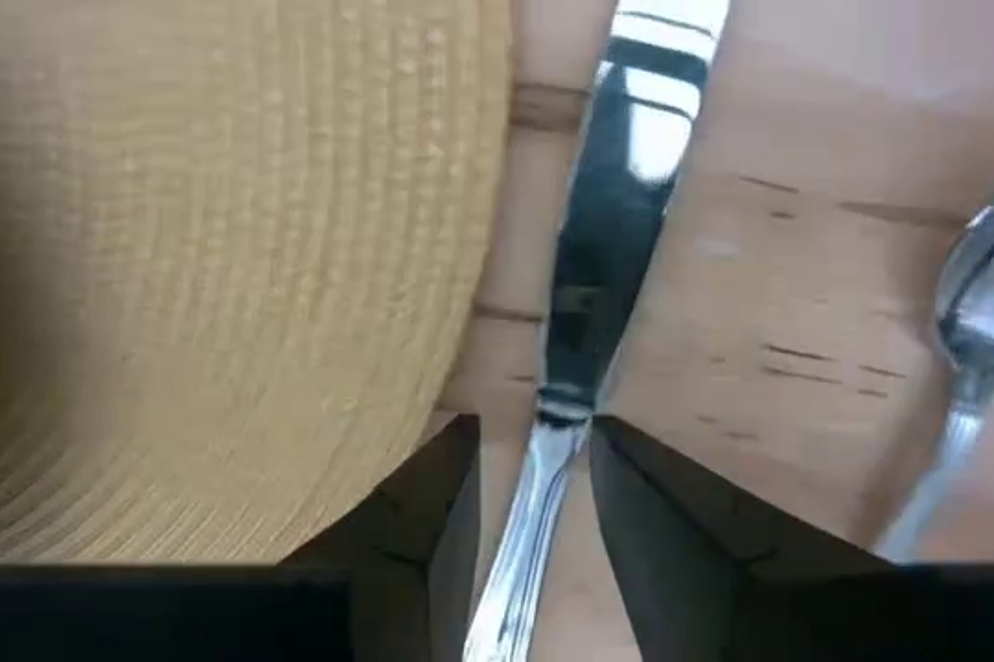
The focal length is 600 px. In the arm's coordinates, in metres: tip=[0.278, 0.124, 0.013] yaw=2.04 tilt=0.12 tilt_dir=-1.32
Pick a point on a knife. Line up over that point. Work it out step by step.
Knife: at (595, 276)
Spot straight below the gripper: (537, 396)
Offset right in the picture ≈ 0.010 m
Offset up in the picture ≈ 0.026 m
Picture right, in the arm's axes = (cos(yaw), sin(yaw)) = (cos(2.04), sin(2.04)) = (-0.452, 0.892)
Picture up, in the arm's axes = (-sin(yaw), cos(yaw)) = (-0.892, -0.452)
Move = offset right * picture right + offset up * picture up = 0.010 * (-0.452, 0.892) + 0.026 * (-0.892, -0.452) = (-0.028, -0.003) m
Goal = tip + move = (0.278, 0.124) + (-0.028, -0.003) = (0.250, 0.121) m
Length of the move = sqrt((-0.028)^2 + (-0.003)^2) = 0.028 m
Lined up before the move (within 0.02 m)? 0.028 >= 0.02, so no
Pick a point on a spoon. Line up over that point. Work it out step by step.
Spoon: at (993, 322)
Spot straight below the gripper: (537, 396)
Offset right in the picture ≈ 0.084 m
Offset up in the picture ≈ 0.019 m
Picture right, in the arm's axes = (cos(yaw), sin(yaw)) = (cos(2.04), sin(2.04)) = (-0.452, 0.892)
Picture up, in the arm's axes = (-sin(yaw), cos(yaw)) = (-0.892, -0.452)
Move = offset right * picture right + offset up * picture up = 0.084 * (-0.452, 0.892) + 0.019 * (-0.892, -0.452) = (-0.055, 0.066) m
Goal = tip + move = (0.278, 0.124) + (-0.055, 0.066) = (0.223, 0.190) m
Length of the move = sqrt((-0.055)^2 + 0.066^2) = 0.086 m
Lined up before the move (within 0.02 m)? 0.086 >= 0.02, so no
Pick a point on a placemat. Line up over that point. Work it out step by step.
Placemat: at (199, 239)
Spot straight below the gripper: (537, 396)
Offset right in the picture ≈ -0.071 m
Offset up in the picture ≈ 0.032 m
Picture right, in the arm's axes = (cos(yaw), sin(yaw)) = (cos(2.04), sin(2.04)) = (-0.452, 0.892)
Picture up, in the arm's axes = (-sin(yaw), cos(yaw)) = (-0.892, -0.452)
Move = offset right * picture right + offset up * picture up = -0.071 * (-0.452, 0.892) + 0.032 * (-0.892, -0.452) = (0.004, -0.078) m
Goal = tip + move = (0.278, 0.124) + (0.004, -0.078) = (0.282, 0.046) m
Length of the move = sqrt(0.004^2 + (-0.078)^2) = 0.078 m
Lined up before the move (within 0.02 m)? 0.078 >= 0.02, so no
